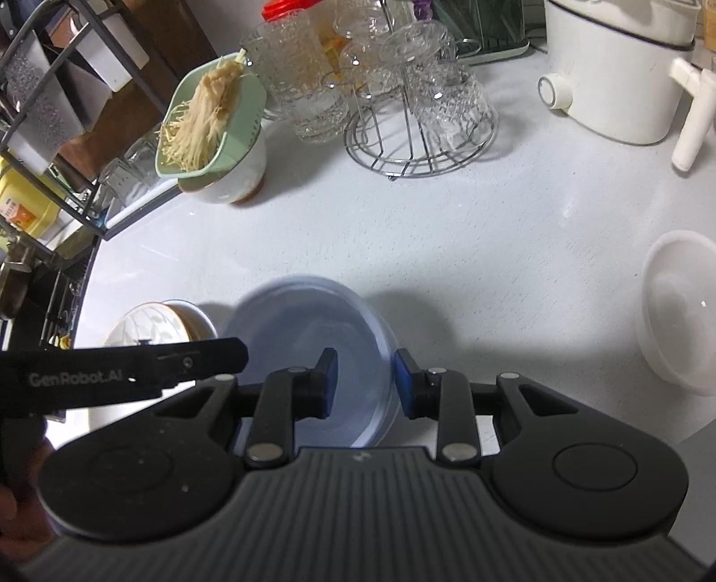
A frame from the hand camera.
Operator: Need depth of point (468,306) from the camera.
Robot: Maybe 233mm.
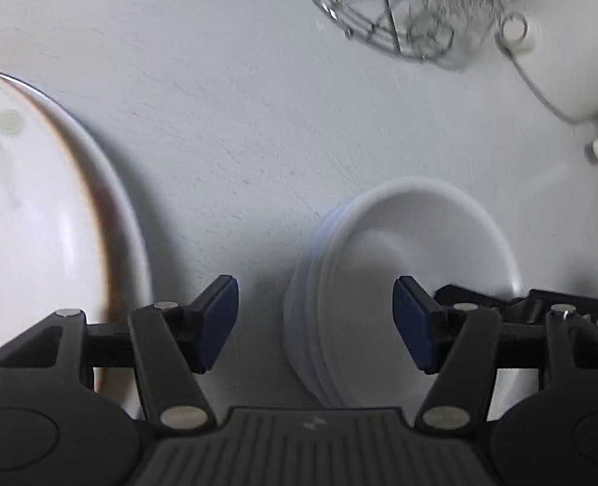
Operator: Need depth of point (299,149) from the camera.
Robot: Maybe 252mm.
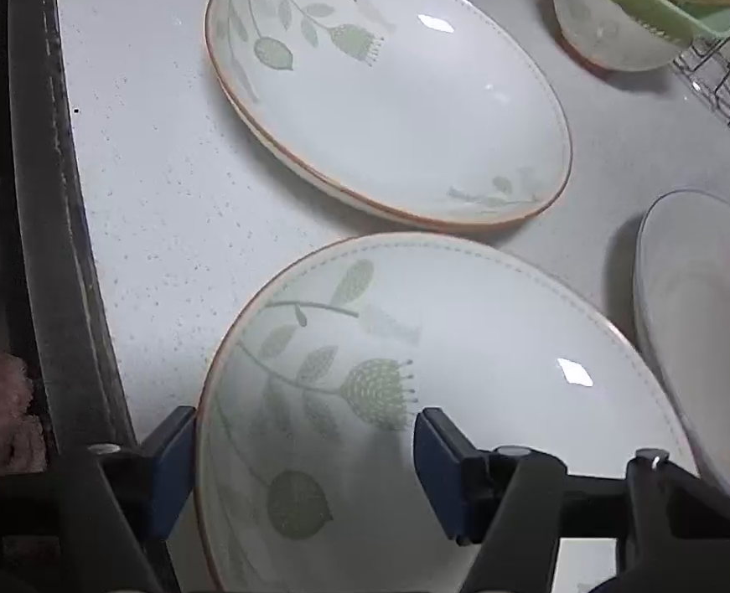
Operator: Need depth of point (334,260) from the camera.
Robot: Maybe 206mm.
